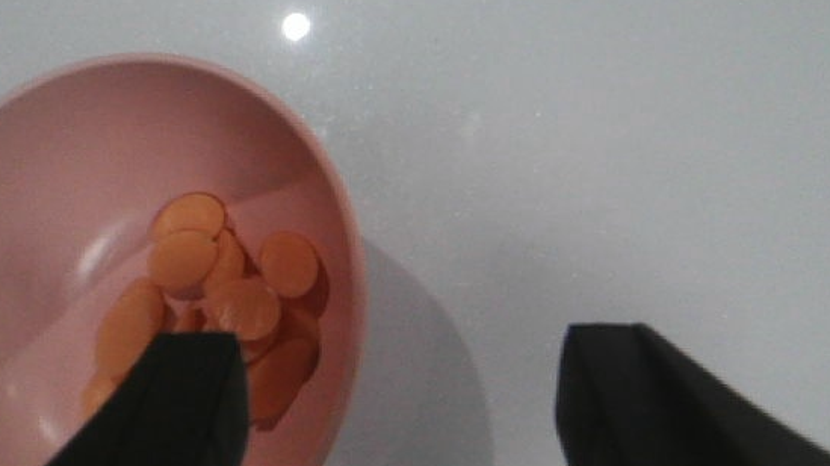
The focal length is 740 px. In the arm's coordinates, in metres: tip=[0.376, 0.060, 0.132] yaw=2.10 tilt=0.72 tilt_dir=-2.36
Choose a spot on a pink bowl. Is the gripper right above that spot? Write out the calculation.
Pink bowl: pixel (27, 221)
Going straight down, the gripper lands at: (488, 409)
Error right in the image ≈ -0.134 m
Error up in the image ≈ 0.059 m
Image right, in the arm's axes = (cos(yaw), sin(yaw)) = (cos(2.10), sin(2.10)) = (-0.505, 0.863)
Image up, in the arm's axes = (-sin(yaw), cos(yaw)) = (-0.863, -0.505)
Move = error right × image right + error up × image up = -0.134 × (-0.505, 0.863) + 0.059 × (-0.863, -0.505) = (0.017, -0.145) m
Target = tip + move = (0.376, 0.060) + (0.017, -0.145) = (0.393, -0.085) m
Length of the move = √(0.017² + (-0.145)²) = 0.146 m
Lined up (within 0.02 m)? 0.146 ≥ 0.02, so no
